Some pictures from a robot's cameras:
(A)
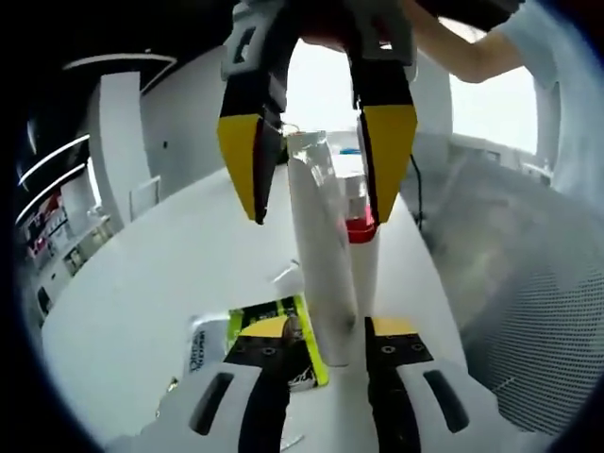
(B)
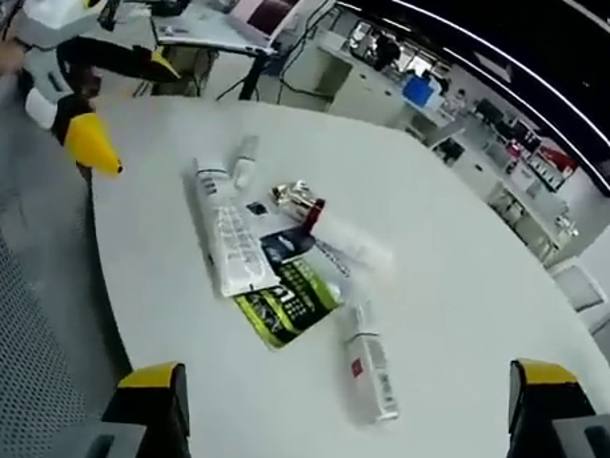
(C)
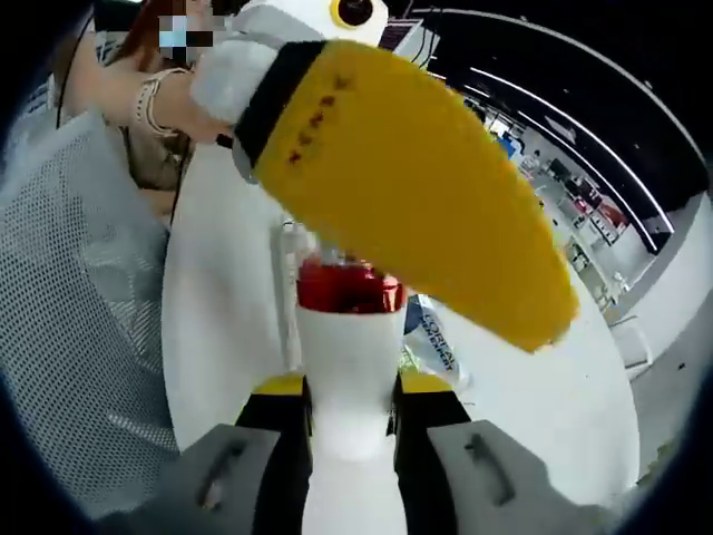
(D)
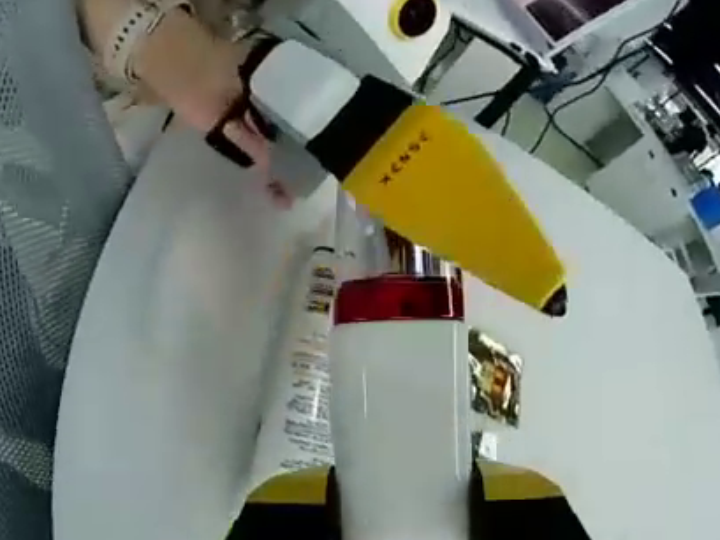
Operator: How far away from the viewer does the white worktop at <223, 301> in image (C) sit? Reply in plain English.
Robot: The range from the camera to the white worktop at <223, 301> in image (C) is 18.0 centimeters.
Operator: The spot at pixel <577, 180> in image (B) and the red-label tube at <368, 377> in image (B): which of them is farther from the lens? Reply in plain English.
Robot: Checking the spot at pixel <577, 180> in image (B) against the red-label tube at <368, 377> in image (B), the farther from the camera turns out to be the spot at pixel <577, 180> in image (B).
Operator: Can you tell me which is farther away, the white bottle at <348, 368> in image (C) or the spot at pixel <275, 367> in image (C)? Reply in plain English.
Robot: Measured from the camera, the farther of the white bottle at <348, 368> in image (C) and the spot at pixel <275, 367> in image (C) is the spot at pixel <275, 367> in image (C).
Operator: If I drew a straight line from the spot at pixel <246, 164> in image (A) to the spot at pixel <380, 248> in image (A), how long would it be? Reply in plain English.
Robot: In the real scene, the spot at pixel <246, 164> in image (A) and the spot at pixel <380, 248> in image (A) are separated by 27.5 centimeters, point to point.
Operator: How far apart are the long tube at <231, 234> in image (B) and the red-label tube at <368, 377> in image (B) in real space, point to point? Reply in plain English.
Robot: The vector from the long tube at <231, 234> in image (B) to the red-label tube at <368, 377> in image (B) has a length of 18.6 centimeters.
